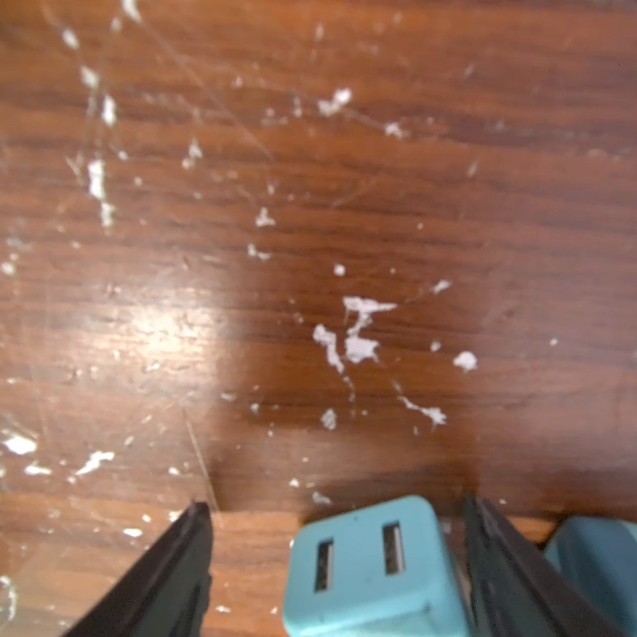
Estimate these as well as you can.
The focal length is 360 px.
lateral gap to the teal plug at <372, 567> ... 1.1 centimetres to the right
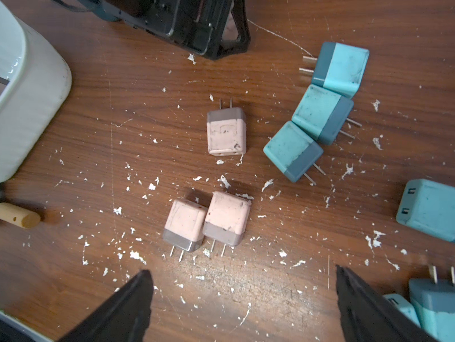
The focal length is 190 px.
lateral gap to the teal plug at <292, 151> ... 5.5 centimetres to the right
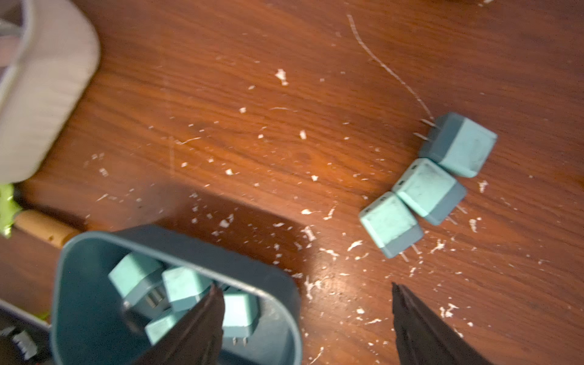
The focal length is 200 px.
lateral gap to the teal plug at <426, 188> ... 11.3 centimetres to the right
